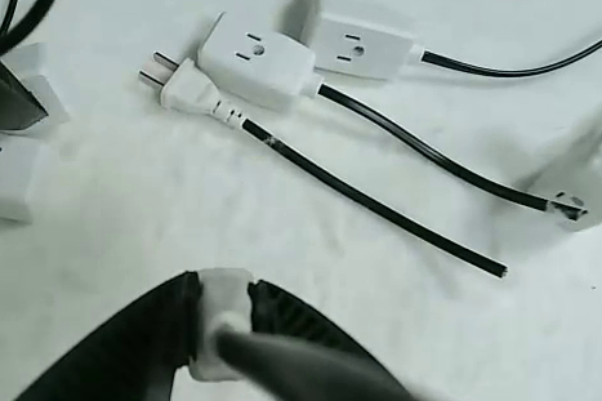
Please identify which of the small white held plug and the boxy socket is nearest the camera.
A) the boxy socket
B) the small white held plug
B
The length of the boxy socket is what?
A) 15.9 in
B) 4.0 in
C) 2.0 in
D) 7.9 in
C
What's the boxy socket's width?
A) 1.3 in
B) 1.8 in
C) 2.5 in
A
